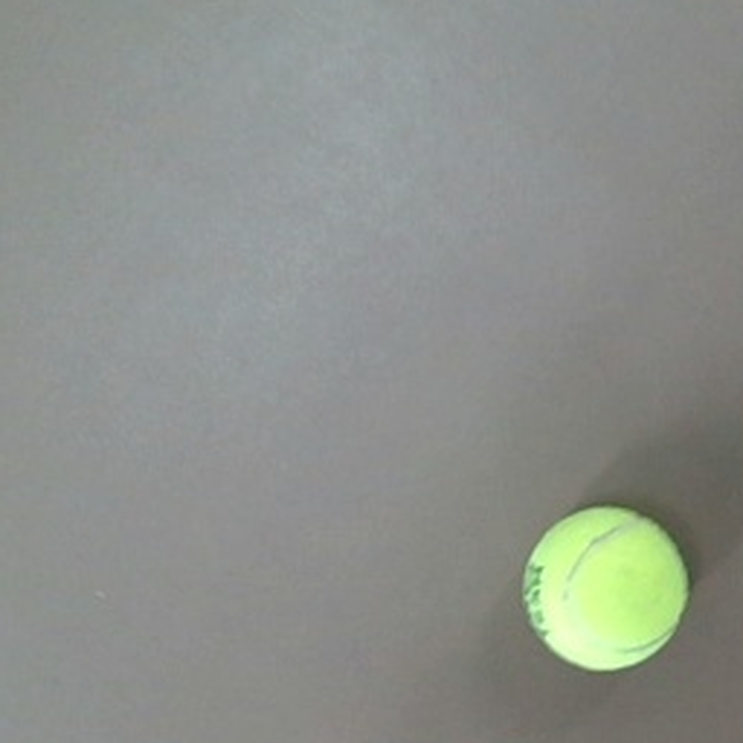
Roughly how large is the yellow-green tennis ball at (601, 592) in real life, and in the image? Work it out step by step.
True size ≈ 6.4 cm
Edge pixels: (549, 645), (662, 532)
Apparent size = √((662 − 549)² + (645 − 532)²) = 160 px
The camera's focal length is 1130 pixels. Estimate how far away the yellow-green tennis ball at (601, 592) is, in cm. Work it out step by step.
Depth = focal length × true size / apparent size = 1130 × 6.4 / 160 = 45.2 cm
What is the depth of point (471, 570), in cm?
49.9
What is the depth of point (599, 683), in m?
0.513
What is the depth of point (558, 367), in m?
0.480
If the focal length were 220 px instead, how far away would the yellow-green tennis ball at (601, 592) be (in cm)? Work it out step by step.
Depth = focal length × true size / apparent size = 220 × 6.4 / 160 = 8.8 cm
